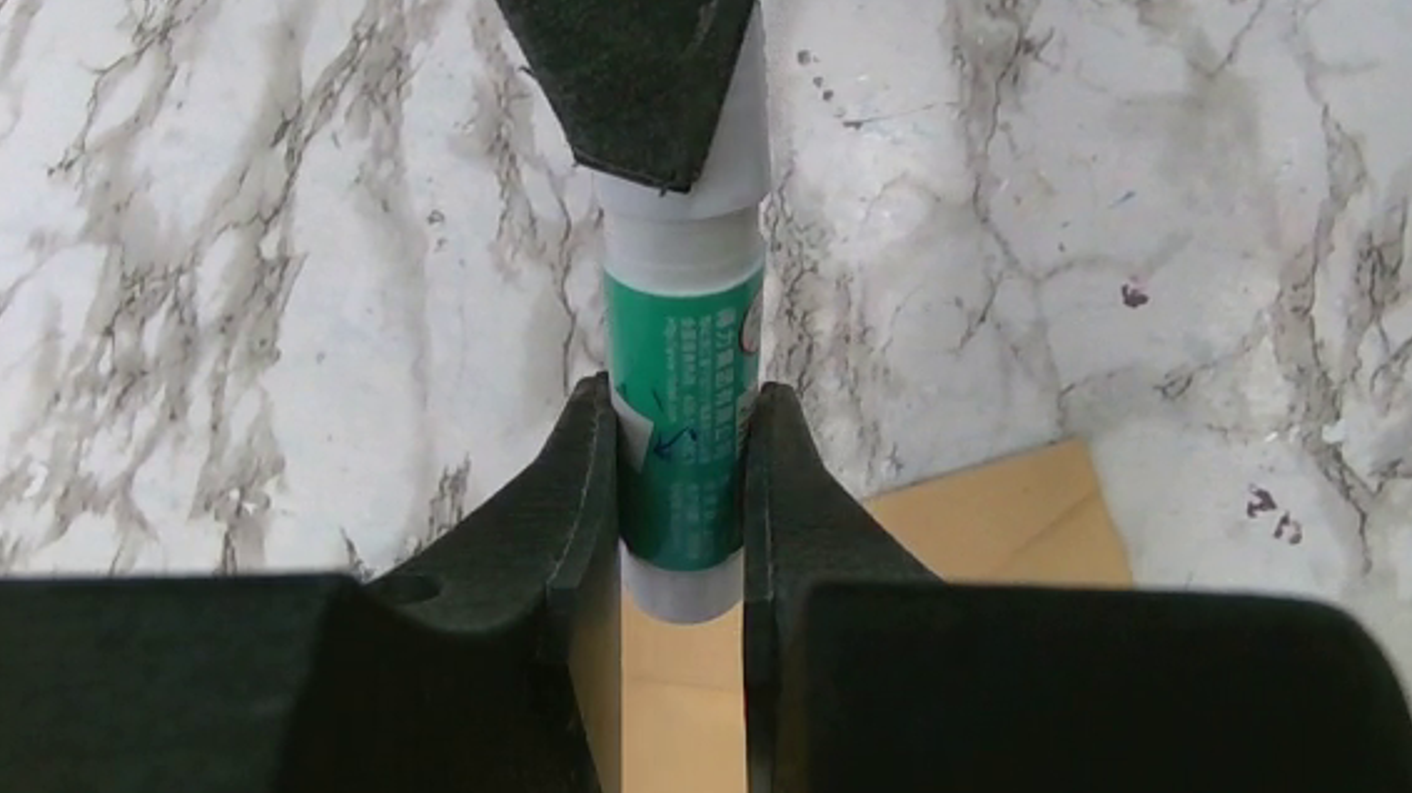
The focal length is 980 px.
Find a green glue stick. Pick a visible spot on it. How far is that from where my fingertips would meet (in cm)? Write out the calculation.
Where the fingertips would meet: at (697, 408), depth ≈ 14.9 cm
Green glue stick: at (687, 253), depth ≈ 10.6 cm
Ahead = object depth - fingertip depth = 10.6 - 14.9 = -4.3 cm
Right of the fingertips ≈ 0.1 cm
Down from the fingertips ≈ -2.2 cm
Straight-line distance = √(ahead² + right² + down²) = √((-4.3)² + 0.1² + (-2.2)²) = 4.8 cm
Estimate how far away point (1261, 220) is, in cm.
34.4
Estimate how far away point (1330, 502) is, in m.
0.318
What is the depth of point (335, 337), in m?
0.407
